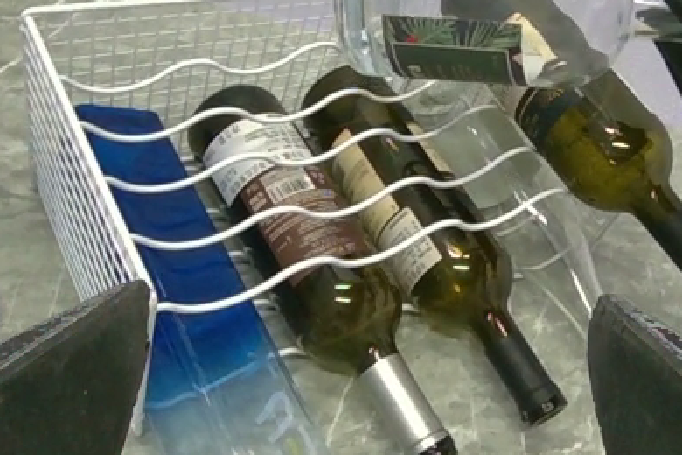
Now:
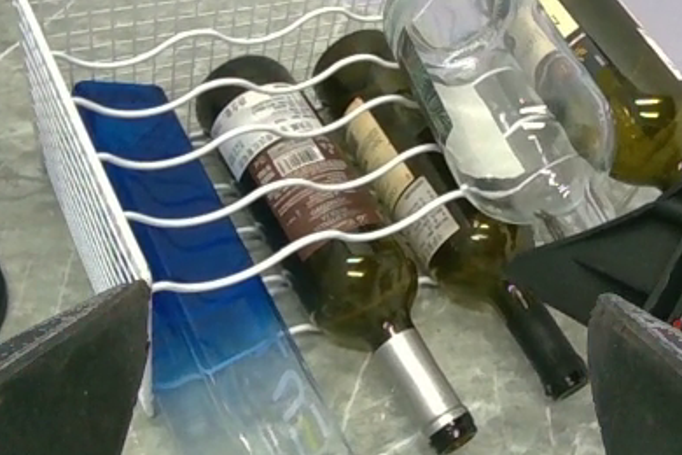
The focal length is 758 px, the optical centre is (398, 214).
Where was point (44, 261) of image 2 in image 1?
[34, 279]
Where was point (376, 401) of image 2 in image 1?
[358, 424]
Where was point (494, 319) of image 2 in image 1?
[471, 346]
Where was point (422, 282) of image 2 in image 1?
[405, 309]
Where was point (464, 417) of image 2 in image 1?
[446, 440]
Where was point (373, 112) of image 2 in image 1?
[361, 144]
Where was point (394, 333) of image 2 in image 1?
[379, 358]
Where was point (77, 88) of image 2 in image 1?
[78, 111]
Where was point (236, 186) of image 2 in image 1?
[227, 211]
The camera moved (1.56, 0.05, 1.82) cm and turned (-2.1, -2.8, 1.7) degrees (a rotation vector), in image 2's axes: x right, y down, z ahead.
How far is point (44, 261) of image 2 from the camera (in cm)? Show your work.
Same point in image 1: (34, 279)
Lens distortion: small
Without the rotation = (34, 279) rotated by (2.1, 2.8, -1.7) degrees = (81, 260)
Parallax in x = 81 - 44 = 37 px
Pixels from centre = 81 - 398 = -317 px
Depth = (focal length × move right - pixels from centre × move ahead) / parallax = (758 × 1.56 - (-317) × 1.82) / 37 = (1182.48 - (-576.94)) / 37 = 1759.42 / 37 = 47.6 cm
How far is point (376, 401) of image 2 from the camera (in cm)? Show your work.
Same point in image 1: (358, 424)
Lens distortion: small
Without the rotation = (358, 424) rotated by (2.1, 2.8, -1.7) degrees = (401, 395)
Parallax in x = 401 - 376 = 25 px
Pixels from centre = 401 - 398 = 3 px
Depth = (focal length × move right - pixels from centre × move ahead) / parallax = (758 × 1.56 - 3 × 1.82) / 25 = (1182.48 - 5.46) / 25 = 1177.02 / 25 = 47.1 cm
